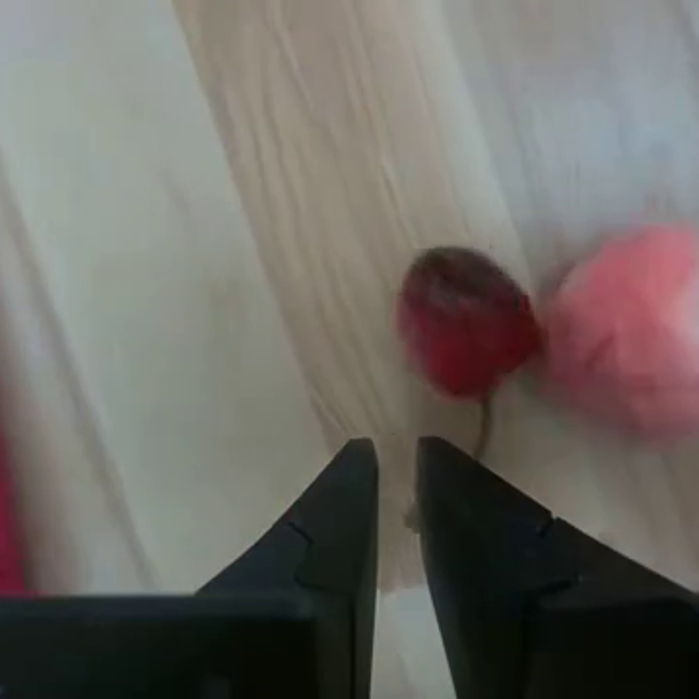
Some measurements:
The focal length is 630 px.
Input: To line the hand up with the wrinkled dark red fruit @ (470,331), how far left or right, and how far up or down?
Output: right by 0.010m, then up by 0.025m
